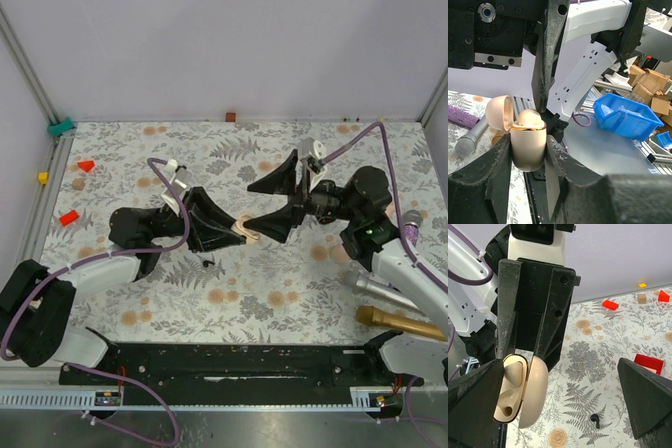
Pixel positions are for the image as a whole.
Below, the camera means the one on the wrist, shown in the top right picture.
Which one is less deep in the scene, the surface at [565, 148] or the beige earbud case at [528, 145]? The beige earbud case at [528, 145] is nearer.
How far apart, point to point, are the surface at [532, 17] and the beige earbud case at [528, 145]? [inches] Roughly 4.6 inches in a straight line.
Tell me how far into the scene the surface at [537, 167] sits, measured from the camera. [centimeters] Estimated at 12.4 centimeters.
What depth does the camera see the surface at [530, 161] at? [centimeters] 11.8 centimeters, roughly.
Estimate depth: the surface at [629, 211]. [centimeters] Its depth is about 3.2 centimeters.
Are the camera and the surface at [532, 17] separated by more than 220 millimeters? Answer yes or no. No
